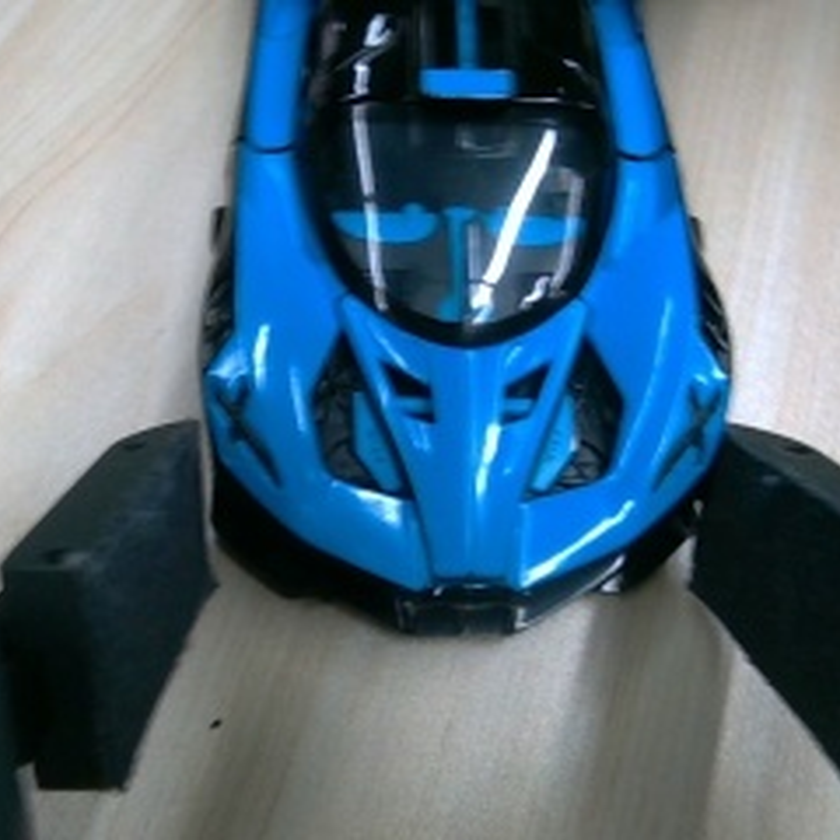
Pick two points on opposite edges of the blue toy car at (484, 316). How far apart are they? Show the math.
Real size ≈ 6.6 cm
Edge pixels: (208, 316), (722, 316)
Size in the image = 722 - 208 = 514 px
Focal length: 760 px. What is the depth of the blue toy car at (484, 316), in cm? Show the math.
Depth = focal length × real size / size in the image = 760 × 6.6 / 514 = 9.8 cm
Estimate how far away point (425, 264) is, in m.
0.100
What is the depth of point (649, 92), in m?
0.104
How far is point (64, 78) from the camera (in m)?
0.145
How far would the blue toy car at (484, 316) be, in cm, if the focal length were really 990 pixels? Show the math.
Depth = focal length × real size / size in the image = 990 × 6.6 / 514 = 12.7 cm
